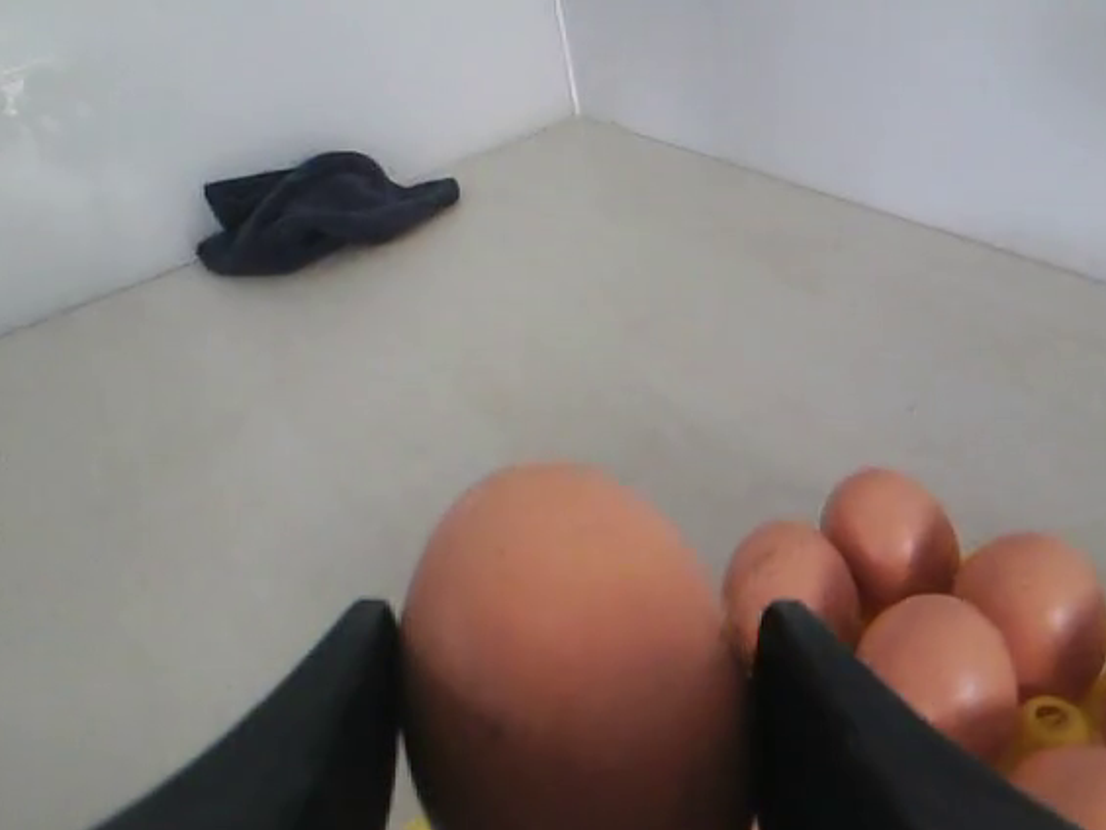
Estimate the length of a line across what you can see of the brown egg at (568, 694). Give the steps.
Physical size ≈ 3.7 cm
Endpoints: (405, 700), (745, 688)
Size in pixels = √((745 - 405)² + (700 - 688)²) = 340 px
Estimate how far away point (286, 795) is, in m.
0.076
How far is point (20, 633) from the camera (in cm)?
44.9
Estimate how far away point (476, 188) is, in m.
0.831
